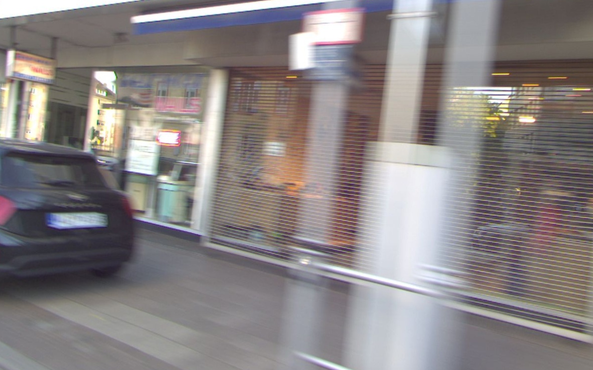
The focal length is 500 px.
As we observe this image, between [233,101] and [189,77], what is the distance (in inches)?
49.5

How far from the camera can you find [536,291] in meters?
5.71

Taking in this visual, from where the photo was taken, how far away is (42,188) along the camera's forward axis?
4894 mm

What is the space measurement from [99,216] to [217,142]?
332 centimetres

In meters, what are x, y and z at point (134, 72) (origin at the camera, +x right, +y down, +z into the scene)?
(-3.25, -2.20, 10.42)

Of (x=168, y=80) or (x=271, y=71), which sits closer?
(x=271, y=71)

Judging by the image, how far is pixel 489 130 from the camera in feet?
18.3

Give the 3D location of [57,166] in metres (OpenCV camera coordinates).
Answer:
(-2.34, -0.17, 5.14)

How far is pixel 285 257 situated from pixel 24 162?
3556mm

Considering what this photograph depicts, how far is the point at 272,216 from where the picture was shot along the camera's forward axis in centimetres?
826

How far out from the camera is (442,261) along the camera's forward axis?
3014mm

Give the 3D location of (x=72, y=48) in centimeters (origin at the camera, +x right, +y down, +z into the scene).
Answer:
(-468, -277, 1092)

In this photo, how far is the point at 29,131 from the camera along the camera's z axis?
39.8ft

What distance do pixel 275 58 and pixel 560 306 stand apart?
4.82 metres

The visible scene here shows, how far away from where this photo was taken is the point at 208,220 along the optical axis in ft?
27.3

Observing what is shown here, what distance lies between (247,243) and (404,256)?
5.24 meters

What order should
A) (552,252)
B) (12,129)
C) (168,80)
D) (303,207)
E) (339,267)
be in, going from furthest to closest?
1. (12,129)
2. (168,80)
3. (339,267)
4. (303,207)
5. (552,252)

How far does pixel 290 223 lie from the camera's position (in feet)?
27.4

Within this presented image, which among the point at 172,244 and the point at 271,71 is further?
the point at 172,244

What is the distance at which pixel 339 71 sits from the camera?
114 inches

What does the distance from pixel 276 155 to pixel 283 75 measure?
3.82 ft

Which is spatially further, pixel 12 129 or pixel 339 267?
pixel 12 129

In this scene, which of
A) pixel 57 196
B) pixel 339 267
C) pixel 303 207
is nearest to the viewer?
pixel 57 196
